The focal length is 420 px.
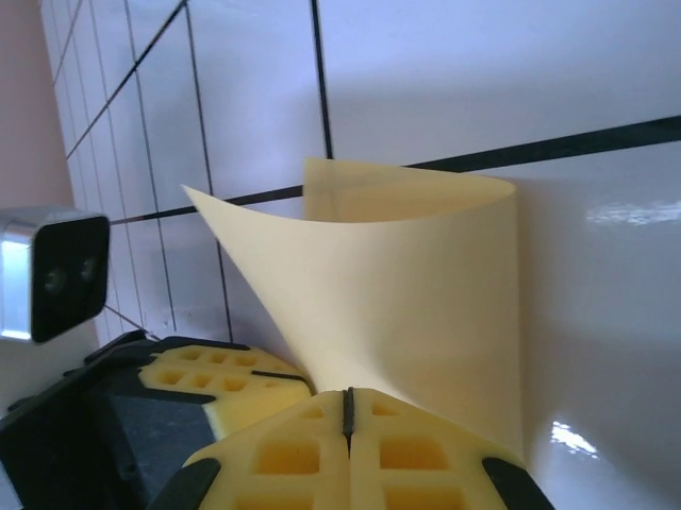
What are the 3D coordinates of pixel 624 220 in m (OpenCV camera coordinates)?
(0.050, -0.007, 0.074)

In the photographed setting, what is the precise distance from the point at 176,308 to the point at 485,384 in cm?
24.3

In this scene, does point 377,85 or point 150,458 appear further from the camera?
point 150,458

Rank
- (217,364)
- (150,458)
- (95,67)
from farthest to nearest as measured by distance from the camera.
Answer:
(95,67) > (217,364) > (150,458)

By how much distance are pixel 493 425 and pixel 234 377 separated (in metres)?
0.095

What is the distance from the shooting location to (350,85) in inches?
4.80

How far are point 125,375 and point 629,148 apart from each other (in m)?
0.167

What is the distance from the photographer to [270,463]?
71mm

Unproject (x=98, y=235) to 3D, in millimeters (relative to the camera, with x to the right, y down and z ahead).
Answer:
(-95, -10, 165)

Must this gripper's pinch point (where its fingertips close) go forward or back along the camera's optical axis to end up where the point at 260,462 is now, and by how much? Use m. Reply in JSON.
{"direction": "back", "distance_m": 0.026}

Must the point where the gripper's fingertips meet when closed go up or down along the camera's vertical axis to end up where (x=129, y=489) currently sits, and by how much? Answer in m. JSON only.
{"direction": "down", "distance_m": 0.050}

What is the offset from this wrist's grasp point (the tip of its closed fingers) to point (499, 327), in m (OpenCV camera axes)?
(0.034, -0.019, 0.001)

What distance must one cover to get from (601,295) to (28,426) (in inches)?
6.31

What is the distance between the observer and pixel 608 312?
0.078 meters

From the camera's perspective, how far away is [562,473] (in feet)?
0.295

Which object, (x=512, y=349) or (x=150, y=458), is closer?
(x=512, y=349)

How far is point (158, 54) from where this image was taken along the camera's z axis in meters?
0.242

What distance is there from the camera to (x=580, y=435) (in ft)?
0.280

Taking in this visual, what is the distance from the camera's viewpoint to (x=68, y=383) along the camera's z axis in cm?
14.8

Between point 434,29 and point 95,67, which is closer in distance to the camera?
point 434,29

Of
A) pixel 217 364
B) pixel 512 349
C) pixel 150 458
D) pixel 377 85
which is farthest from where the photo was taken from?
pixel 217 364

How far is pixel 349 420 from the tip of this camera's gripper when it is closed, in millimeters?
19

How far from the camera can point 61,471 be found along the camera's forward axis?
136 millimetres

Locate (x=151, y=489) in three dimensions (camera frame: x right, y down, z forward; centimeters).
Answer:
(-6.7, 8.1, 14.7)

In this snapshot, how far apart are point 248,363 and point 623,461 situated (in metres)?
0.133

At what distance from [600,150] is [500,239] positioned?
0.025m

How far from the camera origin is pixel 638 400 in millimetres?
76
